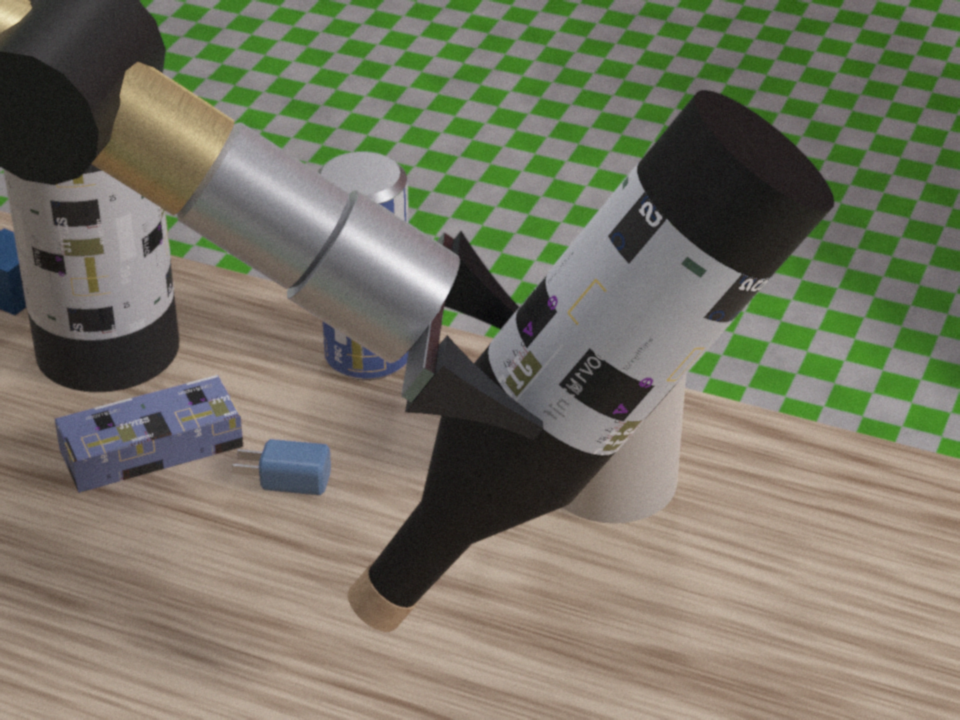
> How far is the bottle at pixel (608, 335) from the box at pixel (149, 433)? Use a full sentence.
The bottle at pixel (608, 335) and the box at pixel (149, 433) are 37.7 cm apart.
> Determine the distance from the plug at pixel (289, 466) to the surface at (632, 470). Use a full sentence.
The surface at (632, 470) lies at a distance from the plug at pixel (289, 466) of about 19.1 cm.
> Please give distance of the surface at (741, 337) from the surface at (71, 290). Use a full sentence.
The Euclidean distance from the surface at (741, 337) to the surface at (71, 290) measures 154.0 cm.
> Camera distance of the plug at pixel (289, 466)? Use a full sentence.
The plug at pixel (289, 466) sits 116.0 cm from the camera.
> What's farther from the viewpoint: the bottle at pixel (608, 335) or the surface at (632, 470)? Use a full sentence.
Looking at the bottle at pixel (608, 335) and the surface at (632, 470), the one further back is the surface at (632, 470).
> How much more remote from the camera is the surface at (741, 337) than the surface at (71, 290)? Use a full sentence.
How much farther the surface at (741, 337) is than the surface at (71, 290) from the camera: 143.2 cm.
> I need to know which is nearer the camera, the surface at (312, 385) or the surface at (177, 233). Use a full sentence.
Out of the surface at (312, 385) and the surface at (177, 233), closest to the camera is the surface at (312, 385).
